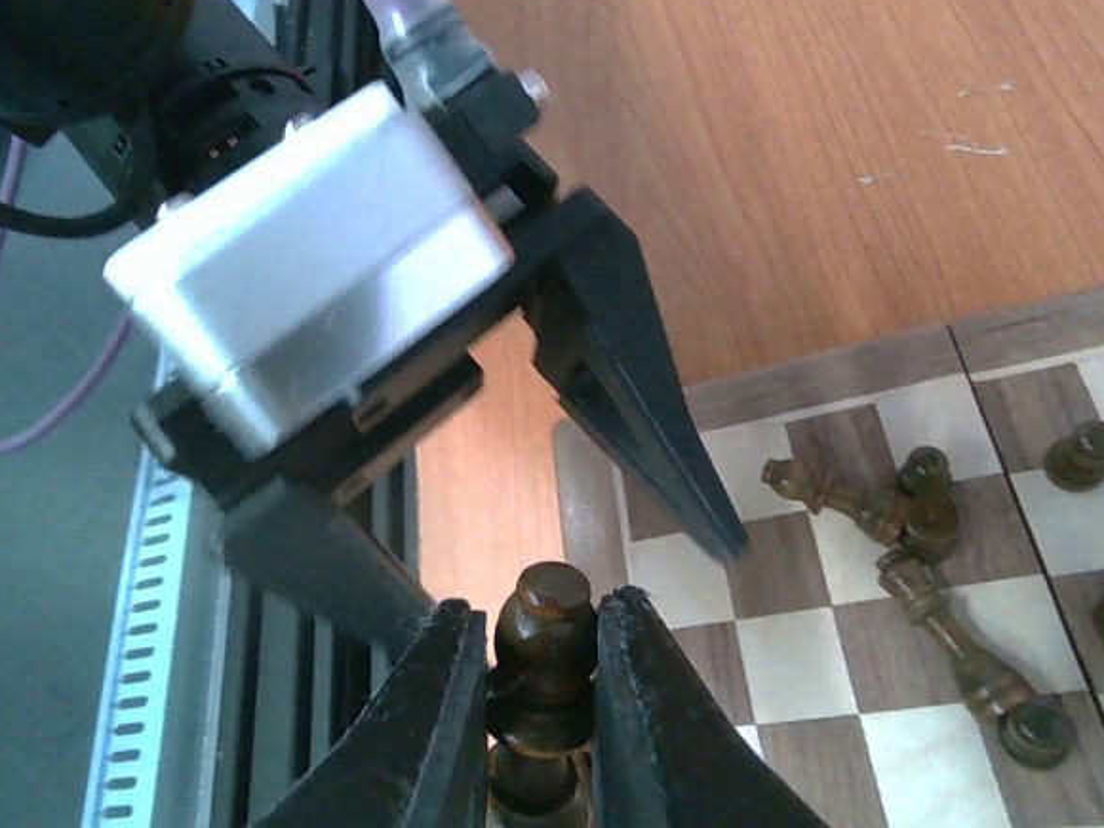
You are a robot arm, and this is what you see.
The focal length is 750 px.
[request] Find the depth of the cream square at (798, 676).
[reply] 22.5cm
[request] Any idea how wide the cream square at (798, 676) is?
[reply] 2.9cm
